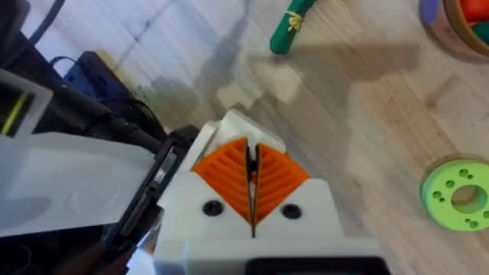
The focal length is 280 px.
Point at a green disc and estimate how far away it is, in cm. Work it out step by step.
Position in the image: (462, 173)
Opposite edges: (454, 160), (454, 230)
Apparent span = 230 - 160 = 70 px
Actual span ≈ 8.7 cm
Distance from the camera = focal length × actual span / apparent span = 280 × 8.7 / 70 = 34.8 cm
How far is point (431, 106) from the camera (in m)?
0.332
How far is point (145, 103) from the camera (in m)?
0.405
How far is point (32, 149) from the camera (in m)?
0.115
